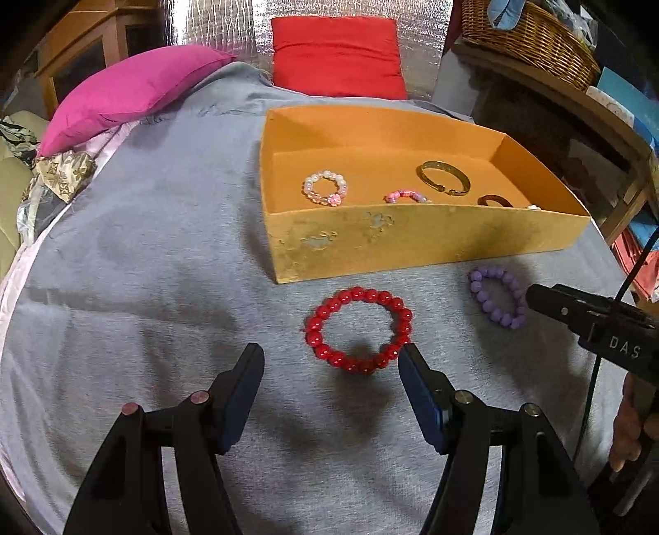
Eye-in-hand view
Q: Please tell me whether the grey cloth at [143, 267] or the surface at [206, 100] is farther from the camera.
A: The surface at [206, 100].
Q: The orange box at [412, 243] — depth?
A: 160 mm.
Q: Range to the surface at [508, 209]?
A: 144 mm.
